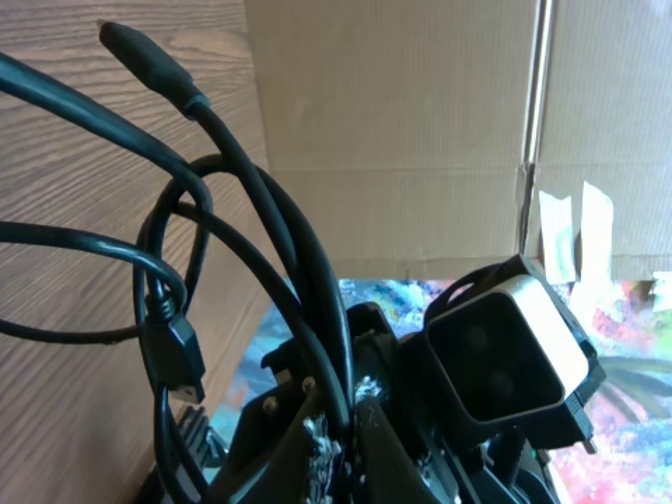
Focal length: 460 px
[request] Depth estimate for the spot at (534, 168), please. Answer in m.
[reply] 0.736 m
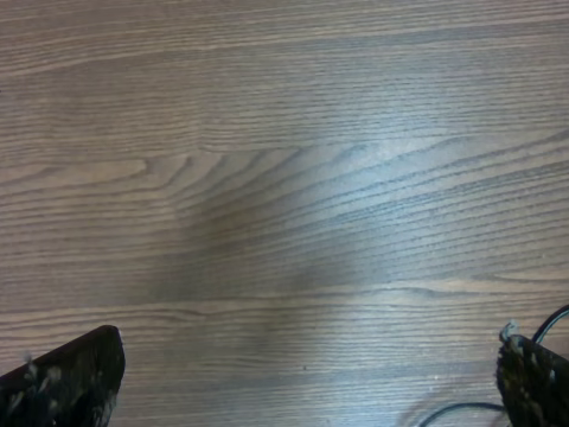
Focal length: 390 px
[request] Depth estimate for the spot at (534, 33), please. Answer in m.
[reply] 0.309 m
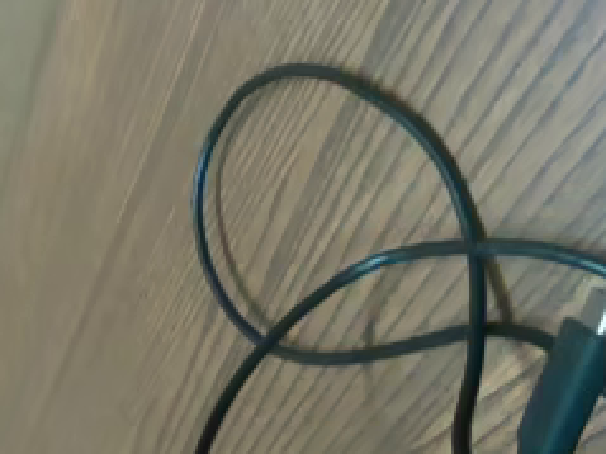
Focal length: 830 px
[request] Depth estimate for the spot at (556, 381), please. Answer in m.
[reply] 0.143 m
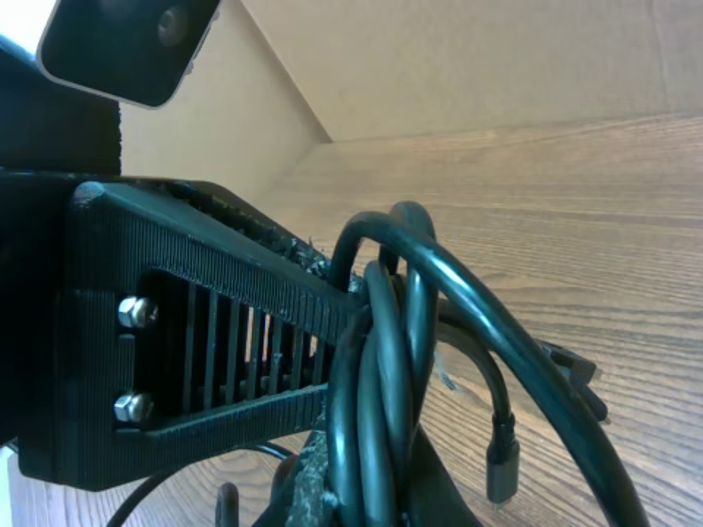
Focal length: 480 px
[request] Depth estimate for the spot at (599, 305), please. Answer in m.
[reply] 0.380 m
